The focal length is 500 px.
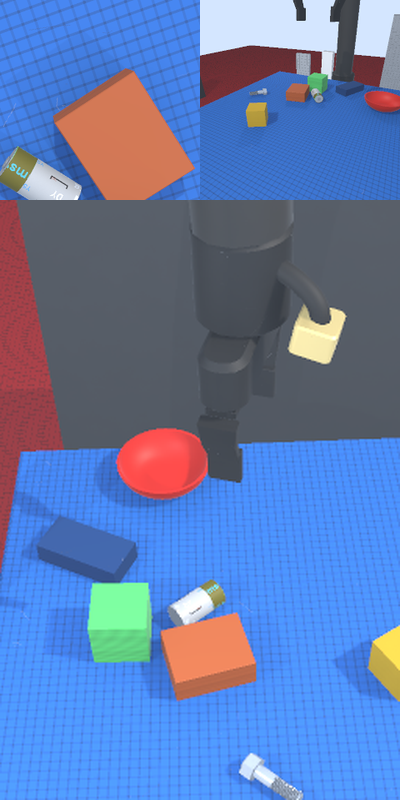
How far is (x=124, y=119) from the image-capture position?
307 mm

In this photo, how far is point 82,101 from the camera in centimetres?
31.4

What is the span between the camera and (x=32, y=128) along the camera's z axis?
0.33 metres

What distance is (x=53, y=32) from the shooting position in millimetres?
325

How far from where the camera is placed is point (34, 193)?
31.0 centimetres

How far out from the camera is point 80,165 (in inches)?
13.30
